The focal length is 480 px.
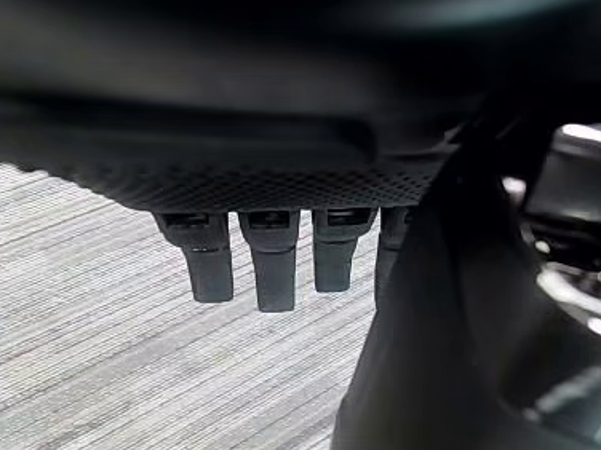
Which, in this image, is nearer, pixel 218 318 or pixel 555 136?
pixel 555 136

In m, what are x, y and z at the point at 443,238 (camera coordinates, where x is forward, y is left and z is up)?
(0.063, -0.019, -0.002)

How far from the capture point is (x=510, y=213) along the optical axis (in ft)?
0.19

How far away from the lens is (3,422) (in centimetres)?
47.7

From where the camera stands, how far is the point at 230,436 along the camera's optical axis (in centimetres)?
52.1

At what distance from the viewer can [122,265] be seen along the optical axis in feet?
1.77

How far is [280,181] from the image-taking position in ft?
0.27

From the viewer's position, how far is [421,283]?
66 mm

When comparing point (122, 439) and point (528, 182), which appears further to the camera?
point (122, 439)

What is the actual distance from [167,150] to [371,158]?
29 mm

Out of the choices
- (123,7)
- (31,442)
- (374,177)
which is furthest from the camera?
(31,442)

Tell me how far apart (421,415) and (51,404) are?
52.6 centimetres

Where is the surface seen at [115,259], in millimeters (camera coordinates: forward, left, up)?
(540, 204, -39)

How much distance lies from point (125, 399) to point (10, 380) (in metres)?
0.11

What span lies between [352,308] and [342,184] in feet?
1.71

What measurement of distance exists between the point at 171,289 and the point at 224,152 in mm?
502

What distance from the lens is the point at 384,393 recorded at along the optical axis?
0.07 m

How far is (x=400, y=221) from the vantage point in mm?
142

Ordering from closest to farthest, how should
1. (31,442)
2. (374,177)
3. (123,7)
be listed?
(123,7)
(374,177)
(31,442)

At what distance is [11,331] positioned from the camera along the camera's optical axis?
19.67 inches

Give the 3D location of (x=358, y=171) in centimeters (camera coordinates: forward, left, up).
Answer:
(7.8, -0.9, 0.8)

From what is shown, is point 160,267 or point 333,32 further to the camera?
point 160,267
